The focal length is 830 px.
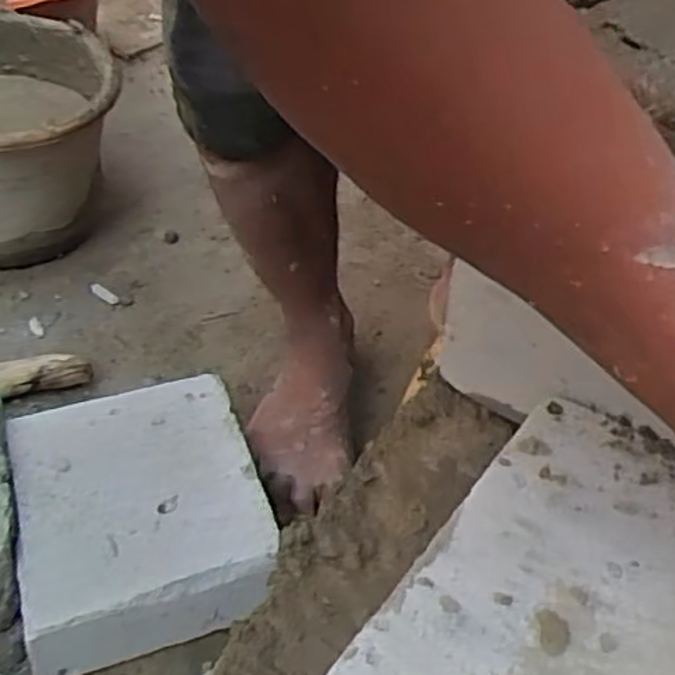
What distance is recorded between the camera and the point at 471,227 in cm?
26.4

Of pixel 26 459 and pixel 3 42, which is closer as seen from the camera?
pixel 26 459

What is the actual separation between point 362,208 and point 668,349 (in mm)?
818

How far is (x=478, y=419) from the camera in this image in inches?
19.43

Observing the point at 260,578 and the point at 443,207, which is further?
the point at 260,578

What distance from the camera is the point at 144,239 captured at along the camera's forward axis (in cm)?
100.7

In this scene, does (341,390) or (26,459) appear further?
(341,390)

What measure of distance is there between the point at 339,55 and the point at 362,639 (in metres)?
0.225

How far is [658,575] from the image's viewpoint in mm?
363

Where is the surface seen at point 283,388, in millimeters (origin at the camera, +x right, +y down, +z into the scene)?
(-51, 48, 783)

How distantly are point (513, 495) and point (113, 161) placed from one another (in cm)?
87.5

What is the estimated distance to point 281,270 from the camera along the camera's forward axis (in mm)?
690

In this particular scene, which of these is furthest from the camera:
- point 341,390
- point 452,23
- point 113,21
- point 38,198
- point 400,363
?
point 113,21

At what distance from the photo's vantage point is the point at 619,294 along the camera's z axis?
0.851 ft

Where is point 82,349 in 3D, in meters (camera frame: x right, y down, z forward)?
(-0.263, 0.012, 0.849)

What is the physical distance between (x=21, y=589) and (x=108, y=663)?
0.088 m

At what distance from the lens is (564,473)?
0.402 m

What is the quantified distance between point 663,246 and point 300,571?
27.1 centimetres

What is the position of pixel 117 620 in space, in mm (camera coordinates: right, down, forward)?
(-158, 203, 597)

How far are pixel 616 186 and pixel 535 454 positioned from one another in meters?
0.185

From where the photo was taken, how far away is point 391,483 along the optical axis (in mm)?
494

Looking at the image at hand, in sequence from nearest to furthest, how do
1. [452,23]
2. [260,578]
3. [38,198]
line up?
1. [452,23]
2. [260,578]
3. [38,198]

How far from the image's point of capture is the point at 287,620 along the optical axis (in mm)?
423
